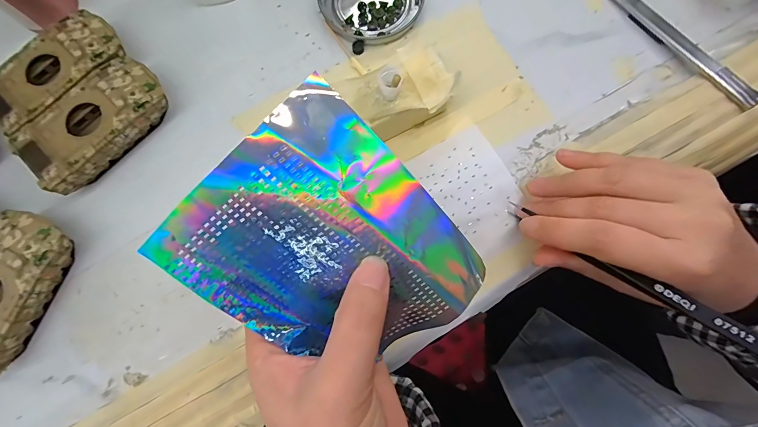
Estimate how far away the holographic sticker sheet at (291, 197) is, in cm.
15.8
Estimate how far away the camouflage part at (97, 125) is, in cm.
24.1
